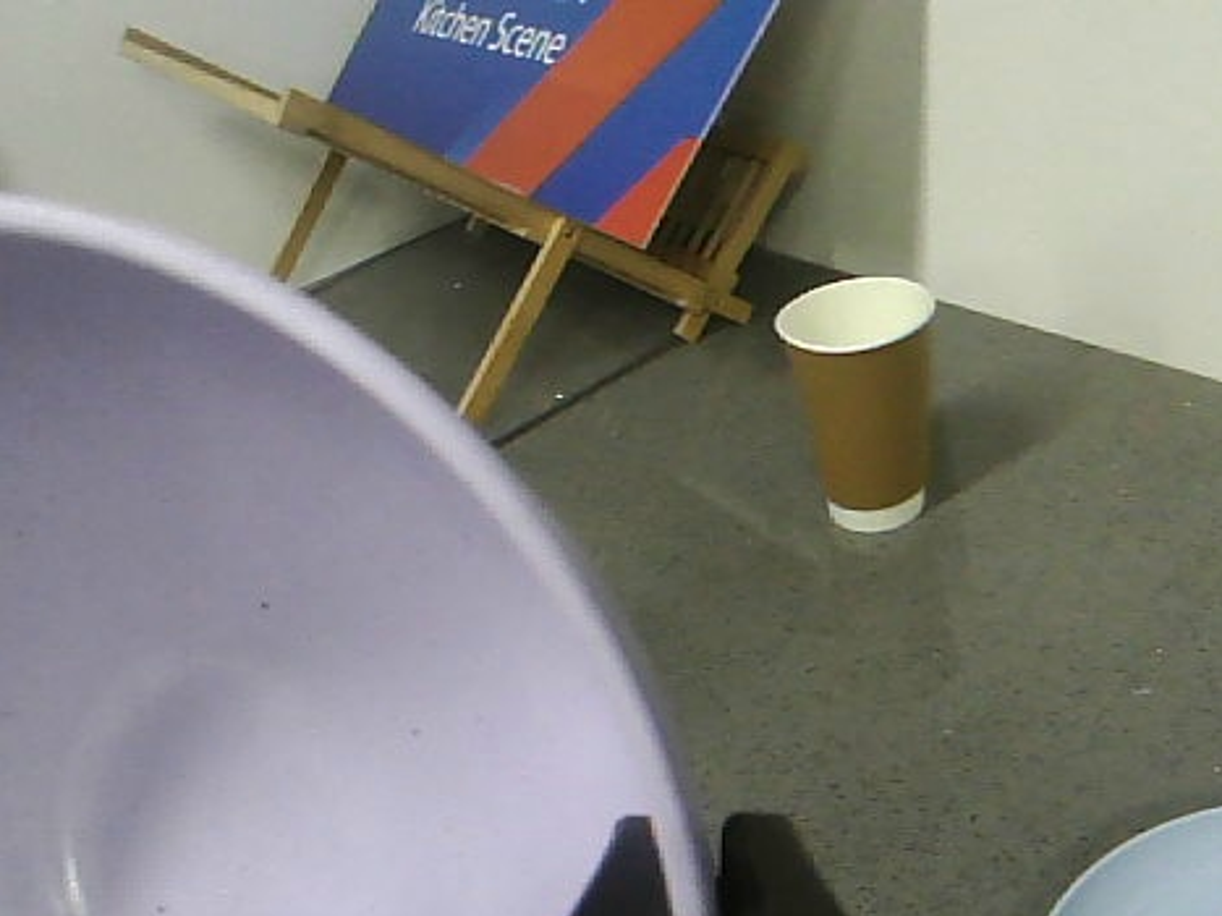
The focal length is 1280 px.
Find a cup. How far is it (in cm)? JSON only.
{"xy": [862, 367], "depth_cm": 69.2}
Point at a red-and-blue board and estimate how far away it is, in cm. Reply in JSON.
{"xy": [579, 103], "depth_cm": 90.2}
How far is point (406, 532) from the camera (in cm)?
13.7
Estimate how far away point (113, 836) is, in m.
0.159
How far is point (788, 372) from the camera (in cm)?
95.2
